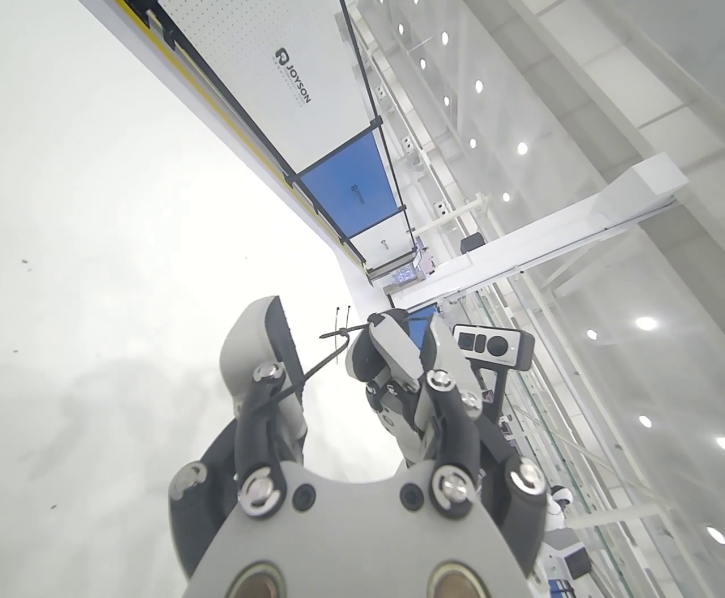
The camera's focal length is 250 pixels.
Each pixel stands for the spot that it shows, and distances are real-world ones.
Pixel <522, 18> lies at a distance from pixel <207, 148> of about four hundred thirty-five centimetres.
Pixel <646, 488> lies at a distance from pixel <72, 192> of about five hundred seventy-eight centimetres.
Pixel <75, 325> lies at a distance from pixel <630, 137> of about three hundred sixty-three centimetres.
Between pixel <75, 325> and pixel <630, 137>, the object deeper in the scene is pixel <630, 137>.
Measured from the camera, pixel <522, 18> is two hundred seventy-nine centimetres away.
